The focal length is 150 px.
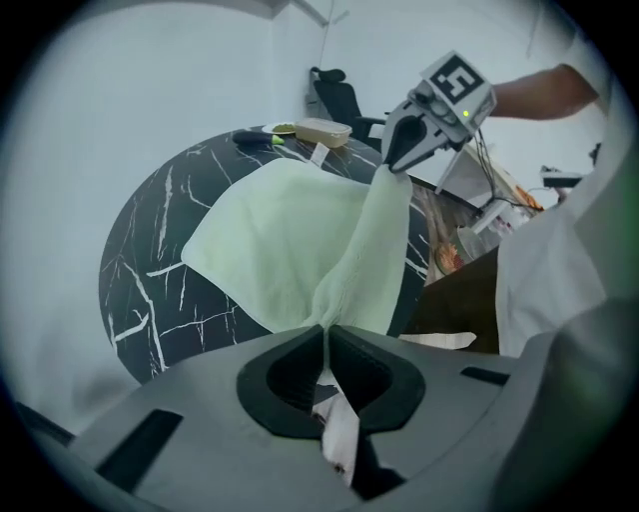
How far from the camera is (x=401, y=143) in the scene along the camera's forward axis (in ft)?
0.651

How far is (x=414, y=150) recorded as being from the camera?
0.174m

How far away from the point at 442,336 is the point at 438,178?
1.786m

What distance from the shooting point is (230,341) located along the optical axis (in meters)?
0.136

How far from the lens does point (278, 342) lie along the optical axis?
7.9 centimetres

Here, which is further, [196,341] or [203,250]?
[203,250]

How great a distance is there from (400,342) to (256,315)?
0.468ft

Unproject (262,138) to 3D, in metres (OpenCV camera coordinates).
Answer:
(-0.170, -0.326, 0.344)

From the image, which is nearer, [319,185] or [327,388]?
[327,388]

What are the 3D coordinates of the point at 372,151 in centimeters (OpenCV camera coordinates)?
(15.4, -31.6, 39.7)

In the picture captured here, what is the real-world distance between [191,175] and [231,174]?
0.128m

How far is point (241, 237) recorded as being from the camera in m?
0.198

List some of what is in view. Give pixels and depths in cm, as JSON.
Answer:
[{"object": "cloth", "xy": [290, 240], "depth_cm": 20.1}]

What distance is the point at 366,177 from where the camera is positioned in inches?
12.22

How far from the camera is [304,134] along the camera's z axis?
37.8cm

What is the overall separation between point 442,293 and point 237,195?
0.494 metres

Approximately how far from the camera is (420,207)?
27.9 cm

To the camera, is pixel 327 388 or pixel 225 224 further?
pixel 225 224
